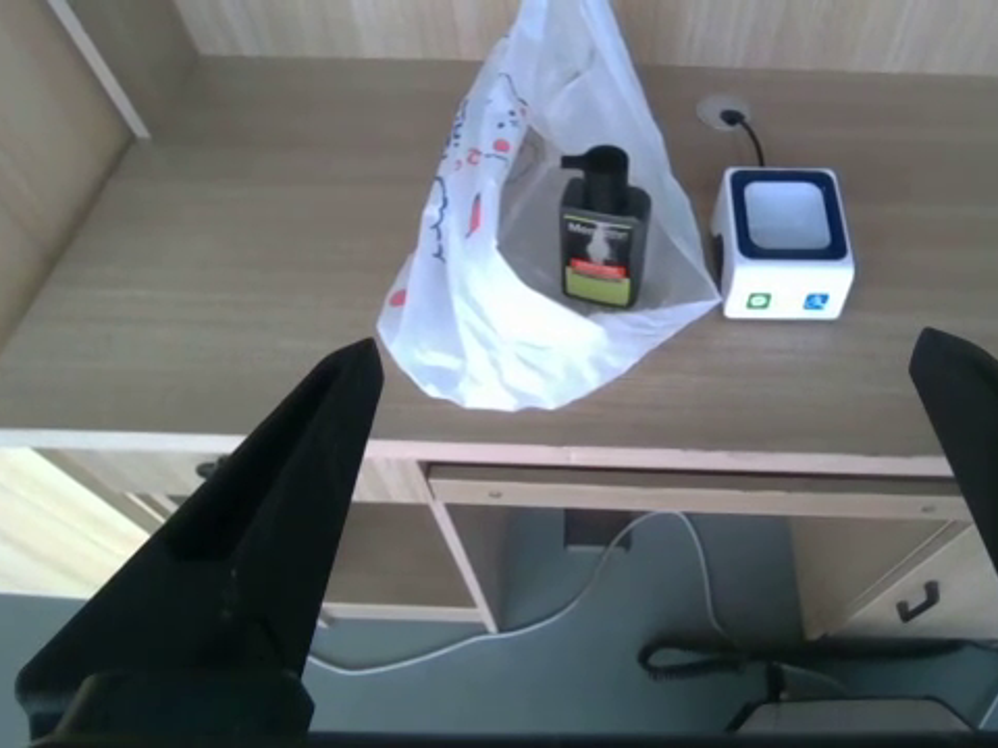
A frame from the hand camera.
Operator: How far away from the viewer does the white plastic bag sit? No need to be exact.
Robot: Approximately 43 cm
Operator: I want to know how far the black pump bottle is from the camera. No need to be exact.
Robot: Approximately 48 cm
